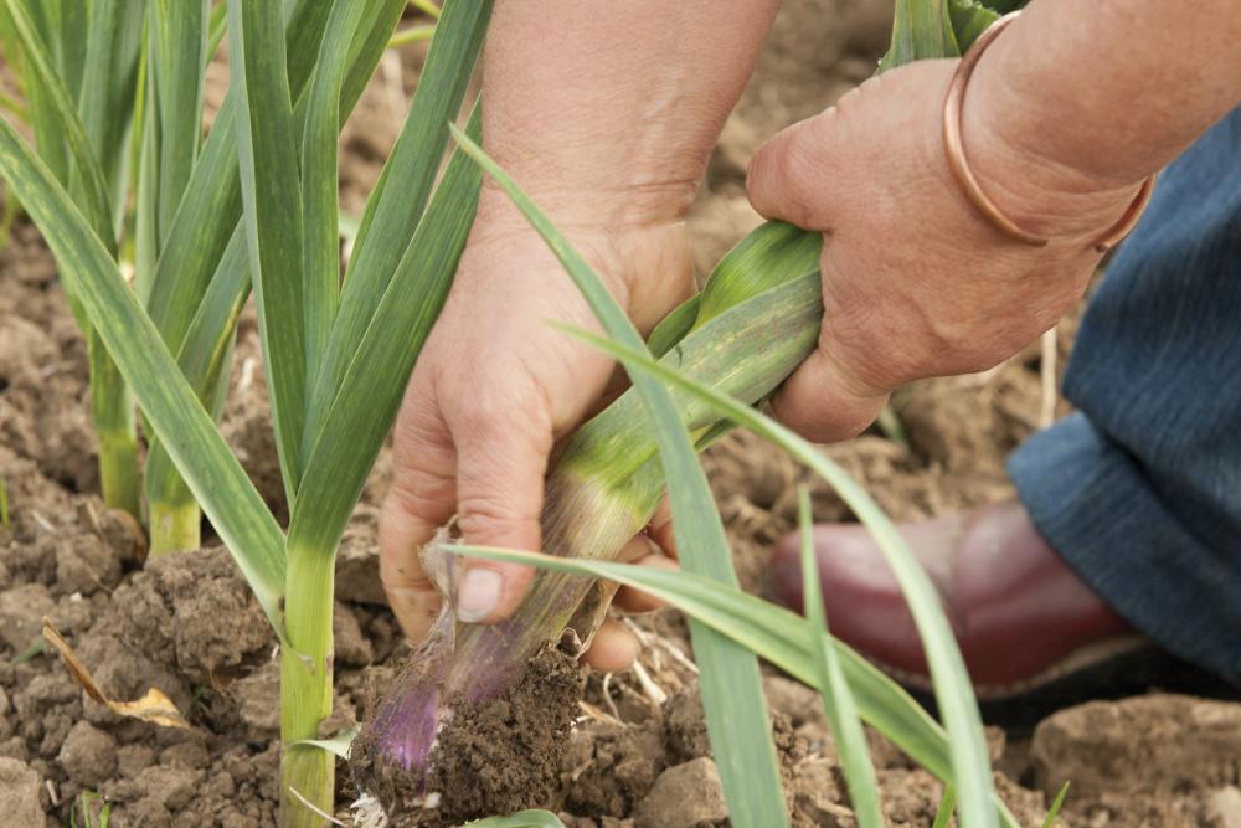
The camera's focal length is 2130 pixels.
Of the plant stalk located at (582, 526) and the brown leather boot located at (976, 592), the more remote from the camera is the brown leather boot.
